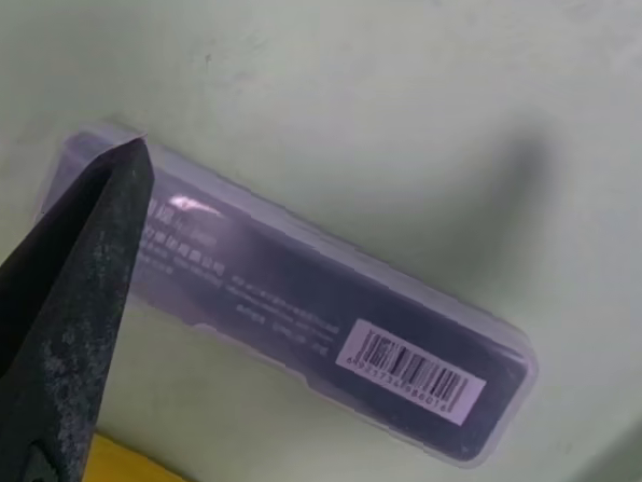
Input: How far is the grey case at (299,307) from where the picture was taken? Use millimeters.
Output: 167
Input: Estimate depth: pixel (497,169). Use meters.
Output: 0.166
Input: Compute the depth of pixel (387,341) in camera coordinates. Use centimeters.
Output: 16.6
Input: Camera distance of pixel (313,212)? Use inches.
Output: 6.9
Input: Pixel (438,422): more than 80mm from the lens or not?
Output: yep
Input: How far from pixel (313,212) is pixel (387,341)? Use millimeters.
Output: 36
